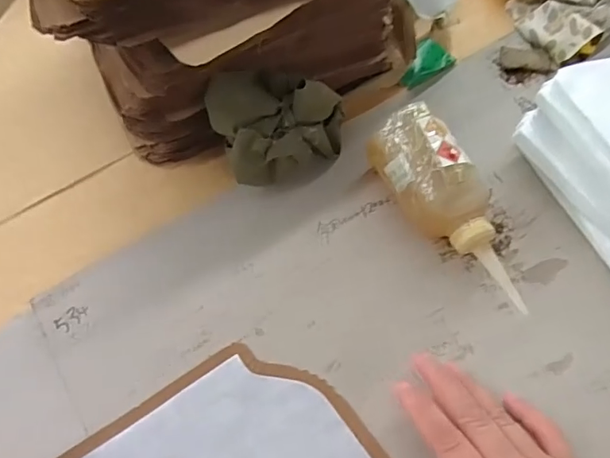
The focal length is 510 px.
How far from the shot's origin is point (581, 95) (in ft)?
1.24

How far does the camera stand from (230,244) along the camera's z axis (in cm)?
41.4

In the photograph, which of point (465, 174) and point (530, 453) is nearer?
point (530, 453)

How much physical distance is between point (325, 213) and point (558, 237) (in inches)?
7.33

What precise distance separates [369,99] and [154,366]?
0.995ft

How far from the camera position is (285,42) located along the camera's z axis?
16.78 inches

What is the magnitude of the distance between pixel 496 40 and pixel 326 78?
19.5cm

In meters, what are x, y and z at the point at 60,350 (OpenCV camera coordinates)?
(-0.178, 0.088, 0.368)

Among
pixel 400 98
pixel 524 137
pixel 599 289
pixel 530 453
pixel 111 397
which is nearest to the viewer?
pixel 530 453

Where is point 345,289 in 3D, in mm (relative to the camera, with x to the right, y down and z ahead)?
(31, 46, 393)

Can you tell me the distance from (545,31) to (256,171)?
330 millimetres

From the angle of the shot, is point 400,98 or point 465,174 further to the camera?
point 400,98

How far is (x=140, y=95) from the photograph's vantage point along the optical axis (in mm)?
394

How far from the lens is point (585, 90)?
0.38 meters

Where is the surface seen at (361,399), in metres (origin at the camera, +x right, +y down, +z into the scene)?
(0.039, 0.116, 0.350)

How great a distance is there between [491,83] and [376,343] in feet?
0.95

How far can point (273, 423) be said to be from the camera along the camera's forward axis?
33.9 cm

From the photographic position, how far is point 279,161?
0.42 m

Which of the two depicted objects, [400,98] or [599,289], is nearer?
[599,289]

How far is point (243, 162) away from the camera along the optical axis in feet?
1.35

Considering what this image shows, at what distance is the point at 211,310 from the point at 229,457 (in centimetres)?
10.5

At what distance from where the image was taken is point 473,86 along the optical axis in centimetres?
50.2

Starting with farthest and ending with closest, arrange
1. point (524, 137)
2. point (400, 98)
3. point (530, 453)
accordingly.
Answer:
point (400, 98)
point (524, 137)
point (530, 453)
